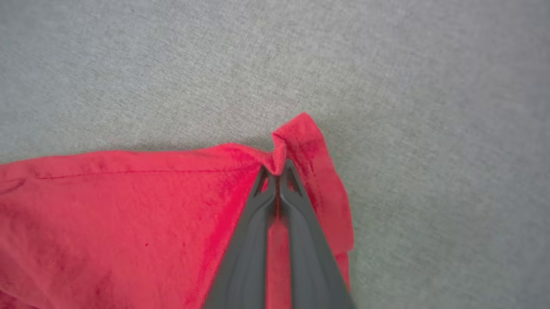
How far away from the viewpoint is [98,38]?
0.157m

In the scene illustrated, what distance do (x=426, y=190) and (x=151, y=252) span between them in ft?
0.613

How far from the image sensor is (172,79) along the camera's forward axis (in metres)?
0.150

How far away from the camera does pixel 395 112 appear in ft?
0.453

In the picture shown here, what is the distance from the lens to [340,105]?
14.1 cm

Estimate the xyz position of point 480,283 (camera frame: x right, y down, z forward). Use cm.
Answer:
(13.7, 8.7, 13.1)

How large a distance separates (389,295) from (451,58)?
16.5 cm

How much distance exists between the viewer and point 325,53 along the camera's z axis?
0.144 m

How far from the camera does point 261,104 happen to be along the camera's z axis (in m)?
0.144

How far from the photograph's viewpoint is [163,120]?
0.488ft

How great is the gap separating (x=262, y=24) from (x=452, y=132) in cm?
14.8

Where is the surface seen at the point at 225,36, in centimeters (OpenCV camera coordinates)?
(-3.4, -8.3, 14.9)

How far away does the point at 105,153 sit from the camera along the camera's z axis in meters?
0.148

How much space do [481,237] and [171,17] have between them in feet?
0.864

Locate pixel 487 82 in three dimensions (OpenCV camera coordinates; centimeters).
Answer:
(14.6, -4.8, 13.7)

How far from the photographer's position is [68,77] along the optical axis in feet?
0.516

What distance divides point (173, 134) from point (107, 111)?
56 millimetres

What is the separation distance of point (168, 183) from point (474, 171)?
20.4 centimetres
